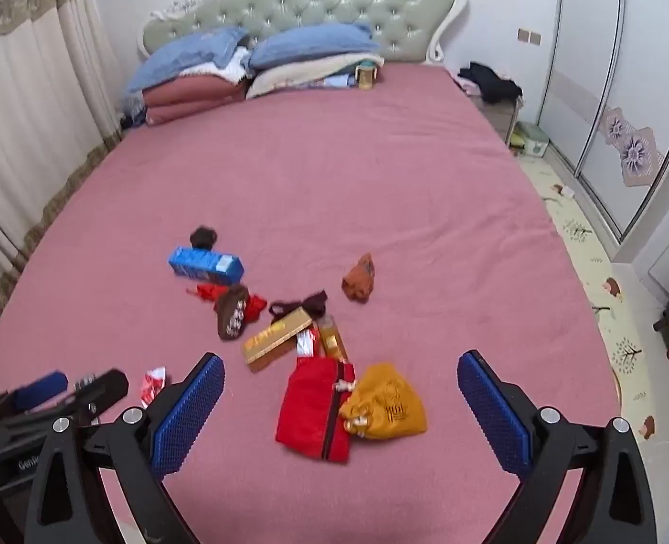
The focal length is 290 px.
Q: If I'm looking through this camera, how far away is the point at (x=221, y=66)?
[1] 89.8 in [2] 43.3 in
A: 2
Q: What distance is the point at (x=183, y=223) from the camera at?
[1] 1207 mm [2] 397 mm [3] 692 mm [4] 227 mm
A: 3
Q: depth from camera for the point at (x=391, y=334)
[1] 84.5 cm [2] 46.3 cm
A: 2
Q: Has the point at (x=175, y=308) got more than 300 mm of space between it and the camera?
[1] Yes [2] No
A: 1
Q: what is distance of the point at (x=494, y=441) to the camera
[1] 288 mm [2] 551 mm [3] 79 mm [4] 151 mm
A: 3
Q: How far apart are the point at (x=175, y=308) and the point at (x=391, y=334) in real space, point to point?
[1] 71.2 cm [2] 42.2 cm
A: 2
